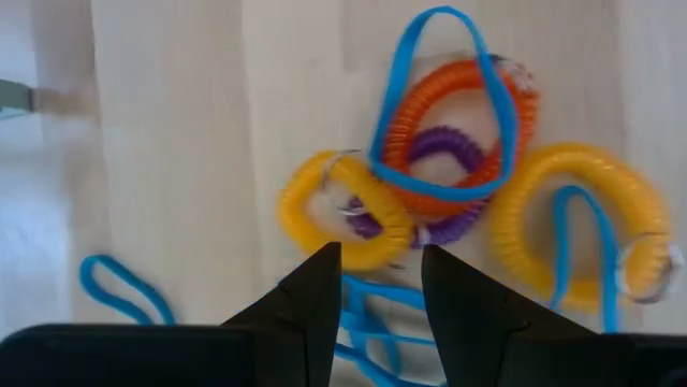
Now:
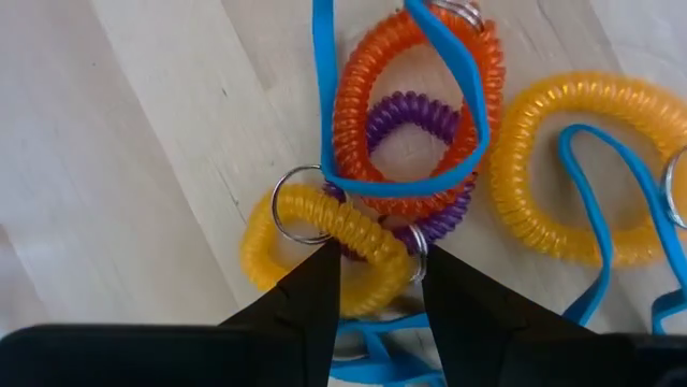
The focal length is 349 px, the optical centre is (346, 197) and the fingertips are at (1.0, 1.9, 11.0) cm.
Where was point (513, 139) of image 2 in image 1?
[523, 180]
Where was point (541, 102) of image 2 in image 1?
[557, 159]
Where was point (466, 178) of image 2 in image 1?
[478, 200]
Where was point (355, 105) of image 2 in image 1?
[412, 116]
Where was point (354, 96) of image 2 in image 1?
[414, 109]
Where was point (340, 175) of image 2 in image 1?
[383, 162]
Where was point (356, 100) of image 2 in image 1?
[414, 113]
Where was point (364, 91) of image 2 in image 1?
[422, 108]
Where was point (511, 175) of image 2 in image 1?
[511, 206]
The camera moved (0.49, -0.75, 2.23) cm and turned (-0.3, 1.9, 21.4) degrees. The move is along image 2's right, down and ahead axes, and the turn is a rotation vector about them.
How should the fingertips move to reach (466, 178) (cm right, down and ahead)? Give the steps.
In image 1: (478, 200)
Lens distortion: small, but the shift is too small to rely on once the turn is undone
Depth by eye ≈ 9.2 cm
Right of the camera = (x - centre x) * depth / focal length = (466 - 346) * 9.2 / 349 = 3.2 cm
Down from the camera = (y - centre y) * depth / focal length = (178 - 197) * 9.2 / 349 = -0.5 cm
Offset = (right, down, depth) - fingertips = (3.2, -0.5, 9.2) - (1.0, 1.9, 11.0) = (2.2, -2.4, -1.8) cm
Would closing now pinch that exact spot? no
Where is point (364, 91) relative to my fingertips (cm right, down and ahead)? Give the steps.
In image 1: (422, 108)
Lens distortion: small
With the camera's turn undone = (422, 108) rotated by (0.3, -1.9, -21.4) degrees = (373, 87)
Shift in x = 373 - 364 = 9 px, too small to triangulate
Depth by eye ≈ 9.5 cm
Right of the camera = (x - centre x) * depth / focal length = (364 - 346) * 9.5 / 349 = 0.5 cm
Down from the camera = (y - centre y) * depth / focal length = (91 - 197) * 9.5 / 349 = -2.9 cm
Offset = (right, down, depth) - fingertips = (0.5, -2.9, 9.5) - (1.0, 1.9, 11.0) = (-0.5, -4.8, -1.5) cm
Would closing now pinch that exact spot? no
